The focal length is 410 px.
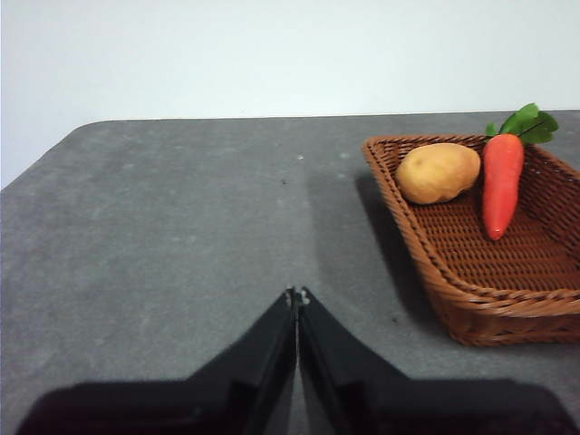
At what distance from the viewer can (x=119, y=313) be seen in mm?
317

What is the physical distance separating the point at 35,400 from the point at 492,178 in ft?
1.371

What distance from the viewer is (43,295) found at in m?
0.333

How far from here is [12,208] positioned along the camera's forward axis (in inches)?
17.85

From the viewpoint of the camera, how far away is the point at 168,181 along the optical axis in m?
0.518

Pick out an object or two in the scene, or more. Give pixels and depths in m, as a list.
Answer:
- potato (437,171): 0.413 m
- carrot (500,180): 0.407 m

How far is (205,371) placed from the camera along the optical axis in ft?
0.273

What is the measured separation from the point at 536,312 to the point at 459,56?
2.074 feet

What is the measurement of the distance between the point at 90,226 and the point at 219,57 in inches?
16.10

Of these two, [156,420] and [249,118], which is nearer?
[156,420]

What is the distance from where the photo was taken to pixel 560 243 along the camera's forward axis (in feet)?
1.242

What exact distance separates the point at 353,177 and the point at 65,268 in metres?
0.342

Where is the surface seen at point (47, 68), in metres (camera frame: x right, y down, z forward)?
(-0.415, -0.249, 0.687)

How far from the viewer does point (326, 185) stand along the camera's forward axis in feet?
1.690

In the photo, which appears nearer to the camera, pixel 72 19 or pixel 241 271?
pixel 241 271

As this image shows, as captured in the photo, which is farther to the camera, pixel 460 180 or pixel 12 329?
pixel 460 180

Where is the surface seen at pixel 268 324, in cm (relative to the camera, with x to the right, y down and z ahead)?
(-0.7, 2.7, 10.2)

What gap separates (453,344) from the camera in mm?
291
